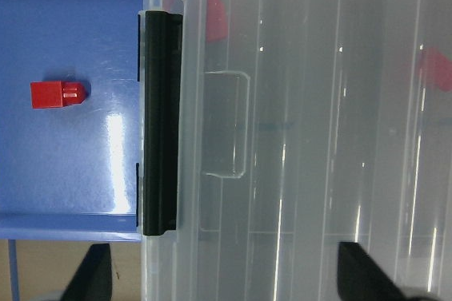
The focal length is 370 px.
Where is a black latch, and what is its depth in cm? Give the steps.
Location: (162, 25)
Edge pixels: (157, 235), (163, 12)
Apparent size = √((163 − 157)² + (235 − 12)²) = 223 px
True size ≈ 17.8 cm
Depth = focal length × true size / apparent size = 370 × 17.8 / 223 = 29.5 cm
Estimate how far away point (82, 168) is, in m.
0.47
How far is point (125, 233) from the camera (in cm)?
45.6
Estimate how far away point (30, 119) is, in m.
0.47
